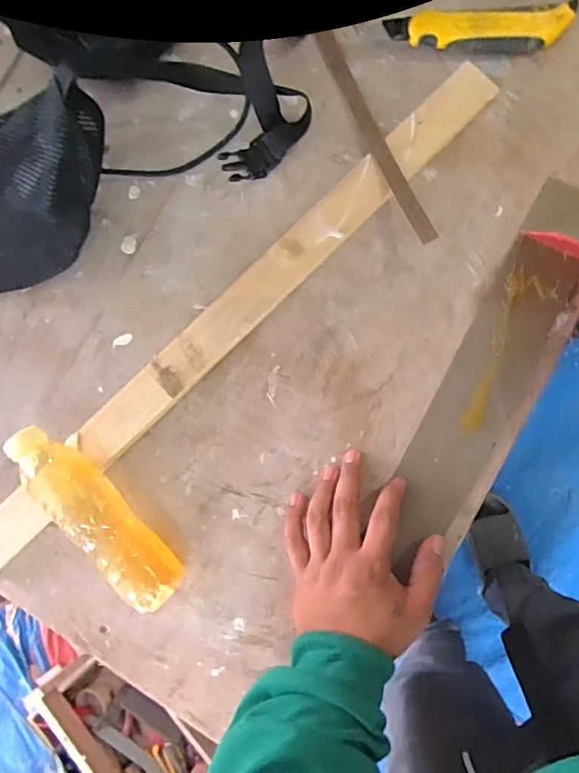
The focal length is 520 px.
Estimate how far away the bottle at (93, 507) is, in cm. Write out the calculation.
Edges: (17, 431), (167, 601)
True size ~ 19.1 cm
Size in the image = sqrt((167 - 17)**2 + (601 - 431)**2) = 227 px
Depth = focal length * true size / size in the image = 520 * 19.1 / 227 = 43.8 cm
